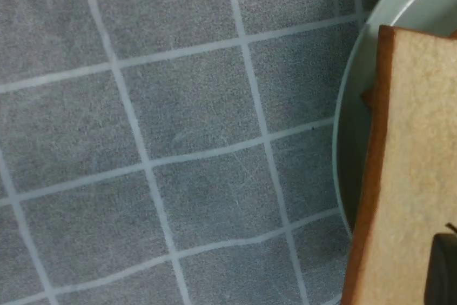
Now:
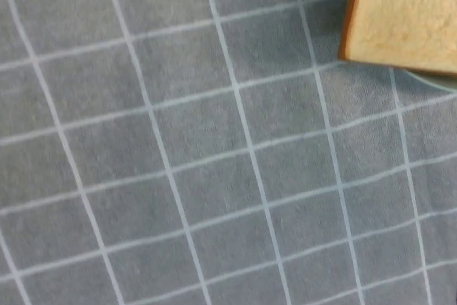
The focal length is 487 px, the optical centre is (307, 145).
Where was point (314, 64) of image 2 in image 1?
[305, 300]
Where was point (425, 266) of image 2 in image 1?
out of view
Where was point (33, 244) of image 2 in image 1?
out of view
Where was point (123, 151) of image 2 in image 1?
out of view
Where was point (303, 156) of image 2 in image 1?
out of view
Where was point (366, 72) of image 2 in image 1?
hidden
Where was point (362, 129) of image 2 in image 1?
out of view
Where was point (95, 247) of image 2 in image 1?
out of view
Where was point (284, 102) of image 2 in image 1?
out of view
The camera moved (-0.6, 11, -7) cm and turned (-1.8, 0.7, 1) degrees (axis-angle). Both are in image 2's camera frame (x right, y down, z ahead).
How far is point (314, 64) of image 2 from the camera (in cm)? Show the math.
In image 1: (305, 300)
Lens distortion: small
Without the rotation = (305, 300) rotated by (1.8, -0.7, -1) degrees = (302, 283)
Disparity in y = 283 - 64 = 219 px
Pixels from centre = 283 - 145 = 138 px
Depth = (focal length × move down - pixels from centre × move ahead) / disparity = (487 × 11 - 138 × (-7)) / 219 = (5357 - (-966)) / 219 = 6323 / 219 = 28.9 cm
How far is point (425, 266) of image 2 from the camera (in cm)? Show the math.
In image 1: out of view, so can't triangulate
Depth by eye ≈ 34.5 cm
